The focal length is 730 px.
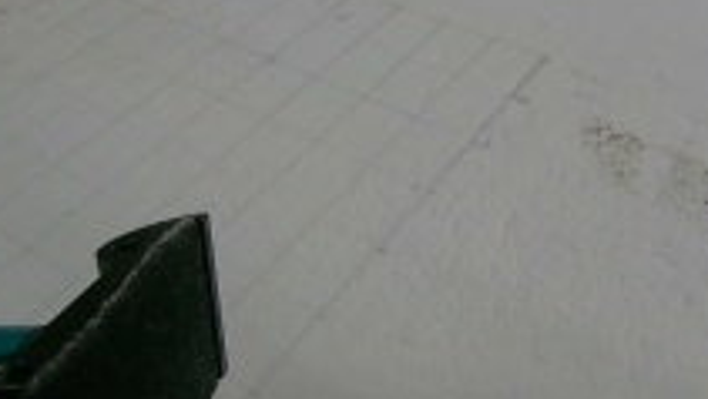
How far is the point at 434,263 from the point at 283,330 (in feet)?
0.132

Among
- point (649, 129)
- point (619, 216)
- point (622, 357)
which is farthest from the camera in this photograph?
point (649, 129)

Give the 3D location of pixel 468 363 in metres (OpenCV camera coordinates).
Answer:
(0.026, 0.037, 0.162)

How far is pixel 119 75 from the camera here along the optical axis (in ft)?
0.820

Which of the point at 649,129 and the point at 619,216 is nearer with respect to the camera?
the point at 619,216

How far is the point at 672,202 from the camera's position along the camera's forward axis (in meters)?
0.187

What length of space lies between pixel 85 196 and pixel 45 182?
0.047ft

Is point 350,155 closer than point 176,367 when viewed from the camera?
No

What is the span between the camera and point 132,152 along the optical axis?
0.732ft

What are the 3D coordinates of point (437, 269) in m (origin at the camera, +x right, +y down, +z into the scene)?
(0.021, 0.018, 0.181)

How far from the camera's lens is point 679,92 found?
8.56 inches

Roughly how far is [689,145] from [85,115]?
0.599 ft

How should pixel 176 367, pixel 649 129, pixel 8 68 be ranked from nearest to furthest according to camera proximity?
pixel 176 367, pixel 649 129, pixel 8 68

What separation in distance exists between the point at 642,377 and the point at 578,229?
0.044 metres

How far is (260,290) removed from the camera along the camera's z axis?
183mm

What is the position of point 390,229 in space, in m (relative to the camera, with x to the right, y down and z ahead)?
(0.010, 0.008, 0.192)

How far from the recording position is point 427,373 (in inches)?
6.34

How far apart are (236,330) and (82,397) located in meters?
0.106

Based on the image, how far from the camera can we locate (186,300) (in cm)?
9.4

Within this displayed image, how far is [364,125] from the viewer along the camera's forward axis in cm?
22.1

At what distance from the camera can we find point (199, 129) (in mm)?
227

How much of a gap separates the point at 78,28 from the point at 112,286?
217 millimetres

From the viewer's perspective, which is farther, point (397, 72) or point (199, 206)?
point (397, 72)
